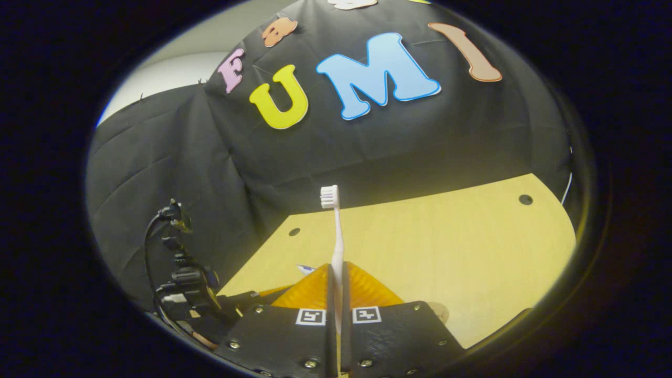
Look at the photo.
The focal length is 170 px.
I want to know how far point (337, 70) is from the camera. ~43.9 centimetres
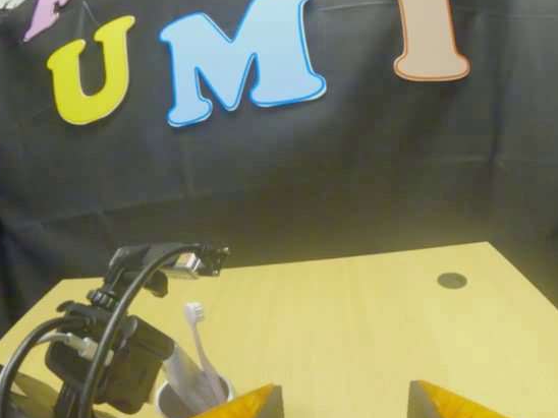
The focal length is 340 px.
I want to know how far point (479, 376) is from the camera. ~28.5 centimetres
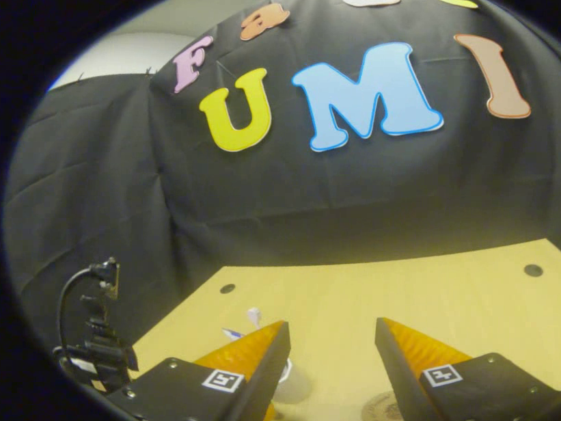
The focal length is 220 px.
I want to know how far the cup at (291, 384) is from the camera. ~24.5 centimetres
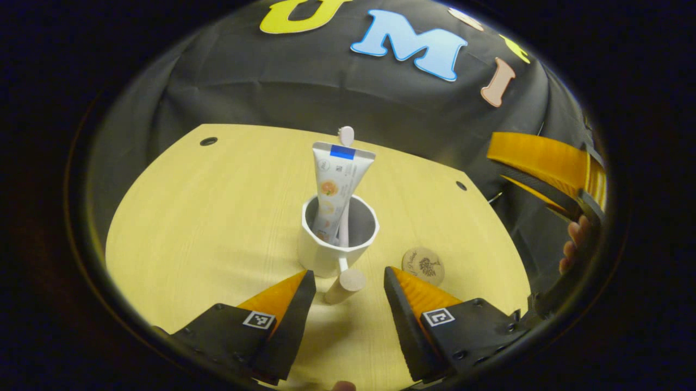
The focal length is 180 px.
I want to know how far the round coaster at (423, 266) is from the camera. ~26.6 centimetres
